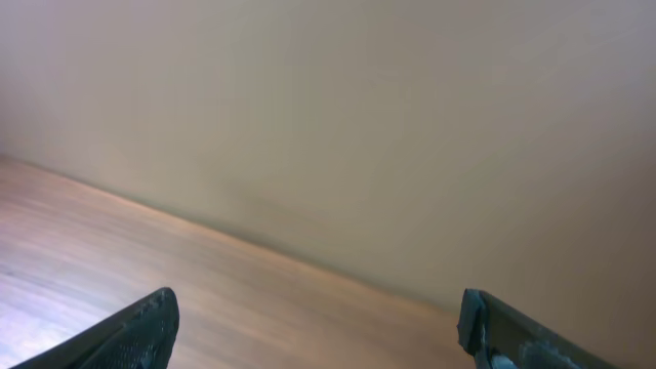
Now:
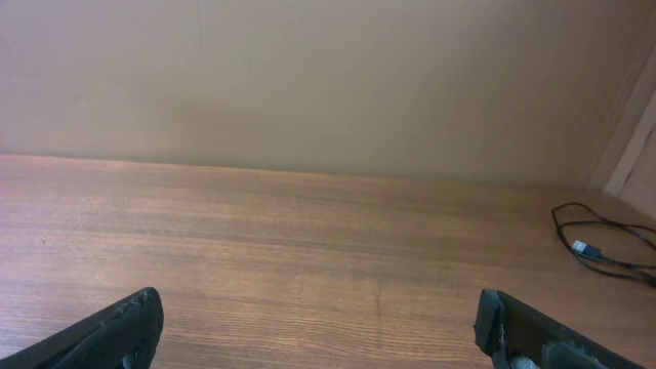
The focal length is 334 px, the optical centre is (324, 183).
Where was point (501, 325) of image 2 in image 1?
on the gripper
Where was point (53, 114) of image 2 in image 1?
[136, 168]
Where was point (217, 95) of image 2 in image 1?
[272, 189]
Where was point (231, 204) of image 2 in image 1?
[259, 312]
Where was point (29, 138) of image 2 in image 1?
[117, 181]
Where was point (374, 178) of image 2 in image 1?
[411, 303]
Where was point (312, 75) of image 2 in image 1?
[366, 194]
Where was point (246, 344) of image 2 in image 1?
out of view
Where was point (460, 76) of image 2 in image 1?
[532, 235]
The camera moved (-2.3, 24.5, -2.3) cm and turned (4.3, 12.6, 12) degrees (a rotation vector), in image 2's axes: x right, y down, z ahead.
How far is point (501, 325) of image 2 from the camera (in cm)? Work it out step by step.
Match in image 1: it moves with the camera, so can't triangulate
Depth: about 8.5 cm
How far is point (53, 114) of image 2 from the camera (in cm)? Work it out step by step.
Match in image 1: (136, 168)
Lens distortion: small
Without the rotation = (136, 168) rotated by (-4.3, -12.6, -12) degrees = (27, 248)
Shift in y = 248 - 114 = 134 px
Pixels from centre = 248 - 183 = 65 px
Depth = (focal length * move down - pixels from centre * move ahead) / shift = (334 * 24.5 - 65 * (-2.3)) / 134 = (8183 - (-149.5)) / 134 = 8332.5 / 134 = 62.2 cm
